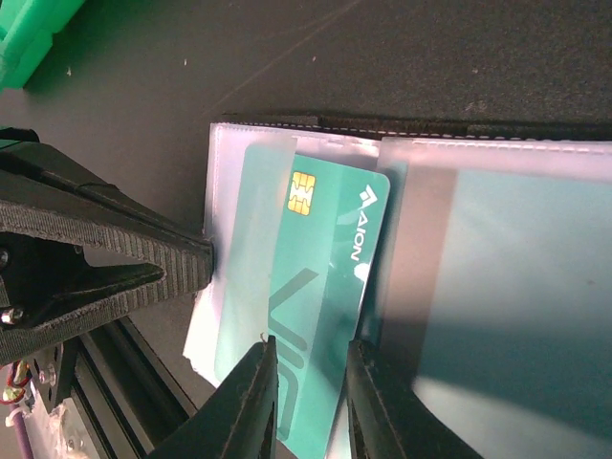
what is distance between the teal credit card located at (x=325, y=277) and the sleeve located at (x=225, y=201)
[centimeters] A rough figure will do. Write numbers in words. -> Five centimetres
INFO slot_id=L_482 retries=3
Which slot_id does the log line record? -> The recorded slot_id is L_482.
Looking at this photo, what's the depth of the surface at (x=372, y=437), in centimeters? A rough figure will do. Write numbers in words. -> Seven centimetres
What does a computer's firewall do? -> A firewall monitors network traffic and blocks connections that its rules don't allow.
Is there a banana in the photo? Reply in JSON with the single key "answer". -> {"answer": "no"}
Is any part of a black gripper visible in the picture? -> Yes, it is visible
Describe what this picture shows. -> A teal bank card sits partly inside a translucent plastic holder on a dark surface, with black gripper fingers close by.
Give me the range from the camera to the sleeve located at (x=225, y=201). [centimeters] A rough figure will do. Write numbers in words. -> Thirteen centimetres
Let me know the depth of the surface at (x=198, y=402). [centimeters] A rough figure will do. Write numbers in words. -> Sixteen centimetres
